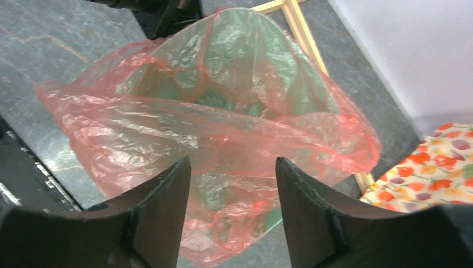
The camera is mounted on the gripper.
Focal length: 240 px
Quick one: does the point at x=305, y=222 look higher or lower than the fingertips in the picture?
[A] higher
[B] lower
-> B
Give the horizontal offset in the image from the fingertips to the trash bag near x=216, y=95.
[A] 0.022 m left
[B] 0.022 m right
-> A
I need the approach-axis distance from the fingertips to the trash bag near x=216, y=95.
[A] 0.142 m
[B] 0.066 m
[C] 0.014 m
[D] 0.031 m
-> A
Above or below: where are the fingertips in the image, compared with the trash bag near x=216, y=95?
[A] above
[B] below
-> B
